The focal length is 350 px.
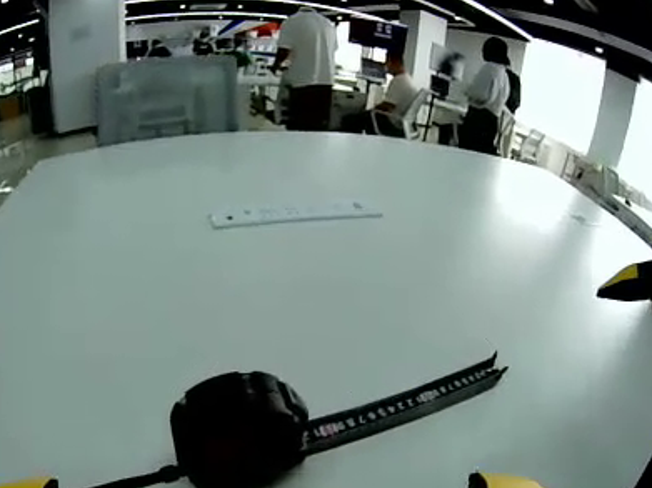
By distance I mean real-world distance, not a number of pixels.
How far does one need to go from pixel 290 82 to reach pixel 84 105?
3363mm

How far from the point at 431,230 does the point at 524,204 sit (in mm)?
465

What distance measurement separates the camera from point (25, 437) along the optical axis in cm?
17.4

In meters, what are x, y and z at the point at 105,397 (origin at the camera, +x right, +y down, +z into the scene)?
(-0.180, 0.121, 0.230)

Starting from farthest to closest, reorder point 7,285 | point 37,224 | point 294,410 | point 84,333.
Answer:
point 37,224 > point 7,285 > point 84,333 > point 294,410

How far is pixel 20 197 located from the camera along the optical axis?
1.745 ft

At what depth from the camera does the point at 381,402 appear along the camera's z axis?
10.63 inches

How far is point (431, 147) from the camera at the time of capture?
115.9 cm

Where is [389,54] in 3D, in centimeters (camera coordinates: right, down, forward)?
(73.5, -207.9, 341.6)

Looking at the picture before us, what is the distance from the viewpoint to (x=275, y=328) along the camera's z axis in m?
0.331

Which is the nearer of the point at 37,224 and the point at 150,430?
the point at 150,430

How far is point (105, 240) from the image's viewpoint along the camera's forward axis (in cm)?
42.6

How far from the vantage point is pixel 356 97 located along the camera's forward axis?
3.562 meters

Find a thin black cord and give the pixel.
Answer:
[117, 483]

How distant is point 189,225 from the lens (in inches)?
18.89

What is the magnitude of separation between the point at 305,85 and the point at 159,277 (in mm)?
2647

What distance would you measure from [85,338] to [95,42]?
539.8cm

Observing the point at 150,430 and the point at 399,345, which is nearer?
the point at 150,430
